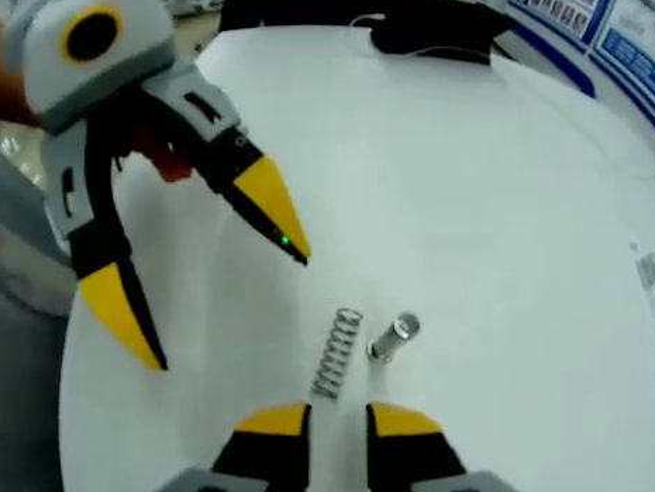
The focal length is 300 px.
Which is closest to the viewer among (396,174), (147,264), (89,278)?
(89,278)

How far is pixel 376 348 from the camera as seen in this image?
153mm

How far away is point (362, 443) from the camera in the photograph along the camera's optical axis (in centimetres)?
13.7

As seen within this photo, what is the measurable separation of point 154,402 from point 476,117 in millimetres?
418

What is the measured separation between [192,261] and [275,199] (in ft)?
0.331

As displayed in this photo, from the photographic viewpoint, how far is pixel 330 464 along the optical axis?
13.0cm

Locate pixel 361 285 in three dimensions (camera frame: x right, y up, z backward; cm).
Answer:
(2.2, -2.5, -18.8)

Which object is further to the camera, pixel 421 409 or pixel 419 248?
pixel 419 248

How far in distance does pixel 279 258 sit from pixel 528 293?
188mm

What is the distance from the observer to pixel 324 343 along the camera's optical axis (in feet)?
0.550

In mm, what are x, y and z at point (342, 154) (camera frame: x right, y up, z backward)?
(13, 81, -252)

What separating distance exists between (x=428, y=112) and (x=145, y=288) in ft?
1.068

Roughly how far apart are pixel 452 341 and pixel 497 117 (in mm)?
306

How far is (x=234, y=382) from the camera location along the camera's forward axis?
6.01 inches

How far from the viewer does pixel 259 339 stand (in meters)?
0.167

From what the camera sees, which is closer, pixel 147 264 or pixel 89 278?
pixel 89 278

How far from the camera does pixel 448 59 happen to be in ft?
1.333

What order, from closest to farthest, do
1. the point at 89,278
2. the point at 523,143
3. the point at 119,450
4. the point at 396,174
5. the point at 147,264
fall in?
the point at 89,278
the point at 119,450
the point at 147,264
the point at 396,174
the point at 523,143

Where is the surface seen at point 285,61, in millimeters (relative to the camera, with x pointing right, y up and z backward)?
(-61, 261, -357)

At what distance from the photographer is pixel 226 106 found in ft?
0.414

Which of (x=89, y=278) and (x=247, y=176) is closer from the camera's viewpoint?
(x=89, y=278)

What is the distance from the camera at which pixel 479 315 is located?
7.04 inches

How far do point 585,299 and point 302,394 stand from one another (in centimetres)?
24.8
